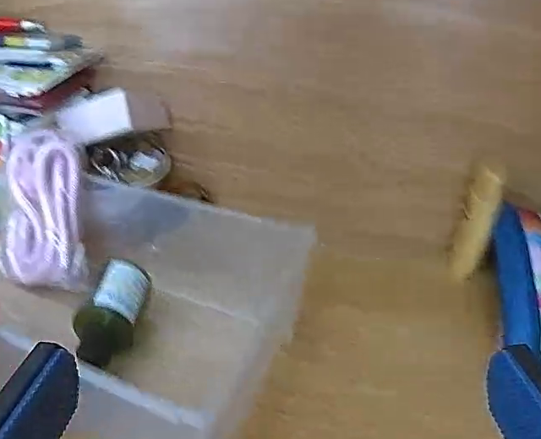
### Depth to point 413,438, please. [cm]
Its depth is about 28.6 cm.

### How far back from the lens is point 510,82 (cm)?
37.7 cm or so.

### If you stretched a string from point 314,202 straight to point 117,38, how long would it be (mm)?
Just about 234 mm.

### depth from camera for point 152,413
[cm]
Its depth is about 21.1 cm.

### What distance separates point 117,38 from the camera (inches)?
Looks like 17.3 in.

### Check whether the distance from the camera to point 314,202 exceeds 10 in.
yep

